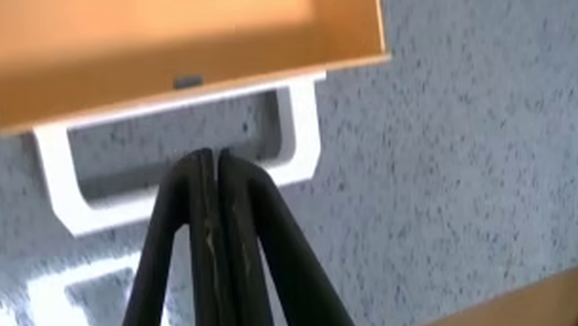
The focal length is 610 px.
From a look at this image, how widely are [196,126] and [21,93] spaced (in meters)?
0.096

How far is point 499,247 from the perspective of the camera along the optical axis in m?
0.455

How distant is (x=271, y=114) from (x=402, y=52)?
0.318ft

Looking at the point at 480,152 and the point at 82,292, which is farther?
the point at 480,152

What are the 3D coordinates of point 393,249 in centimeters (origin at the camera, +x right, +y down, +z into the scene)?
(6.4, 5.6, 41.1)

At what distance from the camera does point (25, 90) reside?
290 millimetres

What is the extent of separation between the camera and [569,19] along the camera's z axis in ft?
1.539

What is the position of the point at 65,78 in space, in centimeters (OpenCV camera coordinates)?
(-11.4, -4.4, 30.1)

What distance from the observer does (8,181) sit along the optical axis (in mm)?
291

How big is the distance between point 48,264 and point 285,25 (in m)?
0.188

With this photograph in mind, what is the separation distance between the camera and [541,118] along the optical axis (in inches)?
18.26

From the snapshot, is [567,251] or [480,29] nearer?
[480,29]

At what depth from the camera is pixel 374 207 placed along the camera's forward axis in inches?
15.84

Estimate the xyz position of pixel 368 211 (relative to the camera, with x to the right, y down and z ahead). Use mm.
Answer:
(47, 31, 400)

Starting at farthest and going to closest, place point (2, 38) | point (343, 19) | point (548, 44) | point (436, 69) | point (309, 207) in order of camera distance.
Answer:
point (548, 44) → point (436, 69) → point (309, 207) → point (343, 19) → point (2, 38)

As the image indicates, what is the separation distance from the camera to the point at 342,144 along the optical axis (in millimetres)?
387

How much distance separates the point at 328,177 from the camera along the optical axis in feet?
1.260

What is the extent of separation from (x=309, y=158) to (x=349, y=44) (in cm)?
6.4

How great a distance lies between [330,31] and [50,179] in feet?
0.574

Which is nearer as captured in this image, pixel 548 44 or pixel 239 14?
pixel 239 14

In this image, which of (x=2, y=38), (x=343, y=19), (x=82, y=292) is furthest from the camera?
(x=343, y=19)

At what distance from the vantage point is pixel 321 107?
37.8 centimetres

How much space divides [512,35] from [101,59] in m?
0.277
